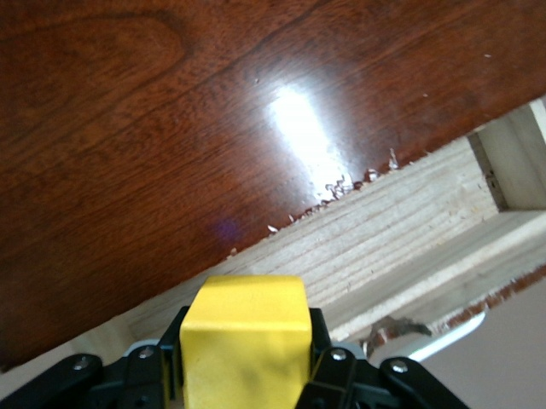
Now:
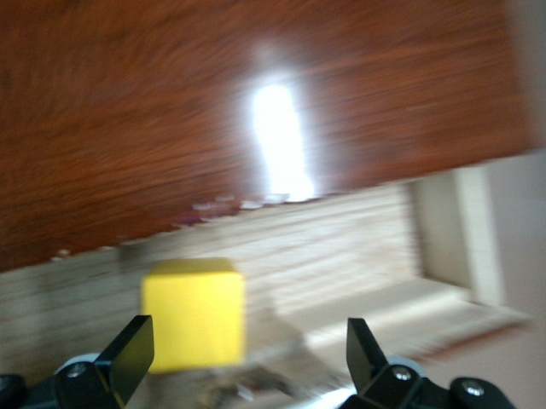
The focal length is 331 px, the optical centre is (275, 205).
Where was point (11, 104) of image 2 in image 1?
[166, 144]
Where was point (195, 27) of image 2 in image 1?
[287, 41]
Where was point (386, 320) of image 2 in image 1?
[484, 255]
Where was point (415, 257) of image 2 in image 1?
[490, 195]
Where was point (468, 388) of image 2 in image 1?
on the gripper
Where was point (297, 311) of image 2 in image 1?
[397, 267]
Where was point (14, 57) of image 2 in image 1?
[159, 106]
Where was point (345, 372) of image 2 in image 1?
[469, 304]
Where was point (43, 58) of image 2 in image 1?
[179, 101]
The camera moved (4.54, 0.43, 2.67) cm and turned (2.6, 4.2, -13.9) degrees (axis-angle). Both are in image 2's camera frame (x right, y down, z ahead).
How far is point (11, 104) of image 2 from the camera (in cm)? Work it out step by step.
In image 1: (166, 144)
Lens distortion: small
Corrected for the turn = (166, 144) rotated by (-2.6, -4.2, 13.9) degrees = (156, 130)
Parallax in x = 156 - 11 = 145 px
Pixels from centre = 156 - 275 = -119 px
Depth = (focal length * move right - pixels from centre * move ahead) / parallax = (331 * 4.54 - (-119) * 2.67) / 145 = (1502.74 - (-317.73)) / 145 = 1820.47 / 145 = 12.6 cm
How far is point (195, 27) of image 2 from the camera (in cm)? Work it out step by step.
In image 1: (287, 41)
Lens distortion: small
Corrected for the turn = (287, 41) rotated by (-2.6, -4.2, 13.9) degrees = (299, 64)
Parallax in x = 299 - 195 = 104 px
Pixels from centre = 299 - 275 = 24 px
Depth = (focal length * move right - pixels from centre * move ahead) / parallax = (331 * 4.54 - 24 * 2.67) / 104 = (1502.74 - 64.08) / 104 = 1438.66 / 104 = 13.8 cm
